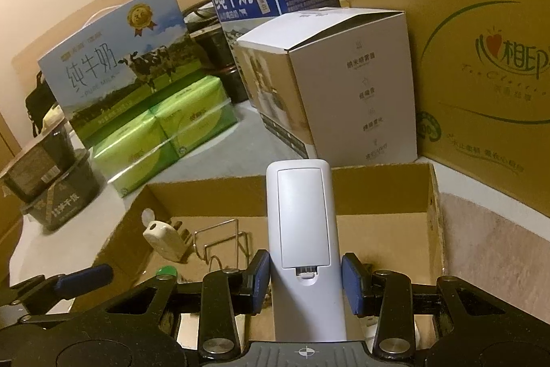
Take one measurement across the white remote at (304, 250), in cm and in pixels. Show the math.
Real size ≈ 3.2 cm
Opposite edges: (270, 254), (338, 248)
Size in pixels = √((338 - 270)² + (254 - 248)²) = 68 px
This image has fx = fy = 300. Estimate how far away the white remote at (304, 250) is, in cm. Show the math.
Distance = focal length × real size / size in pixels = 300 × 3.2 / 68 = 14.1 cm
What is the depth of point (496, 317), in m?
0.060
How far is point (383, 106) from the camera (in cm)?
27.9
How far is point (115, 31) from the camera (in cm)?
38.3
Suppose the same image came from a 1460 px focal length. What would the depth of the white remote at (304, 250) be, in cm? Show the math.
Distance = focal length × real size / size in pixels = 1460 × 3.2 / 68 = 68.7 cm
